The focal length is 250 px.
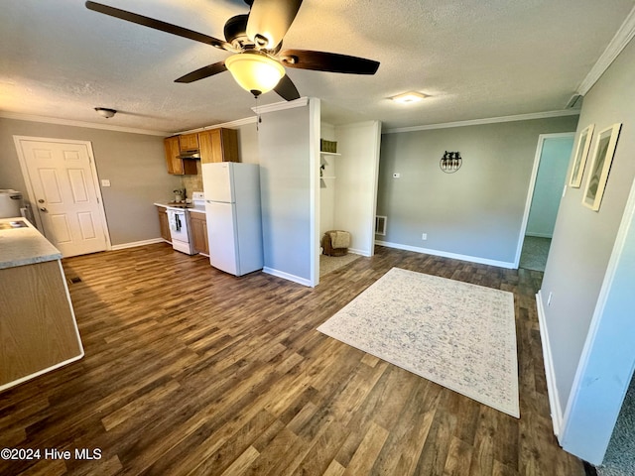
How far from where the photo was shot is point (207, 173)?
361 centimetres

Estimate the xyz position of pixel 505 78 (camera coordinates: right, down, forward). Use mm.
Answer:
(1703, -1442, 2242)

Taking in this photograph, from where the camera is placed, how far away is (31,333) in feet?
5.96

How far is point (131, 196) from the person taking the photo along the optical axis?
16.6 ft

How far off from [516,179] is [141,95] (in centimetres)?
522

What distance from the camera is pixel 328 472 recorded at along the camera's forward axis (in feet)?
4.15

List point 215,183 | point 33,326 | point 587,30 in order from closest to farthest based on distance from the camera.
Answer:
point 587,30, point 33,326, point 215,183

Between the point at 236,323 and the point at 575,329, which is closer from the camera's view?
the point at 575,329

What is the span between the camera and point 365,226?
15.5 feet

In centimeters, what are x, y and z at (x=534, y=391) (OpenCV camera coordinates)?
(155, 110, 177)

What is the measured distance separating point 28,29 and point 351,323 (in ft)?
10.4

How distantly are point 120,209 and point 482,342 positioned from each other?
6262mm

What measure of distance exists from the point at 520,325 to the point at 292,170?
3105mm

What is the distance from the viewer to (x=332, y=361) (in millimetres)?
2041

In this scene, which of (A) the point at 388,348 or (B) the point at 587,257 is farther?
(A) the point at 388,348

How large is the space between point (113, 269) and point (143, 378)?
293 centimetres

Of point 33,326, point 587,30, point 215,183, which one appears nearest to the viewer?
point 587,30

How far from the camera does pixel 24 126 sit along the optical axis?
12.6 feet

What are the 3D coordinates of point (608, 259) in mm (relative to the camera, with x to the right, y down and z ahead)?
(1487, 109, 1264)

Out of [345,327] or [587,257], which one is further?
[345,327]

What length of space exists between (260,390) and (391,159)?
4.57m

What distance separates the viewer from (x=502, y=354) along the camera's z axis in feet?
6.95

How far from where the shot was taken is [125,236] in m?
5.07
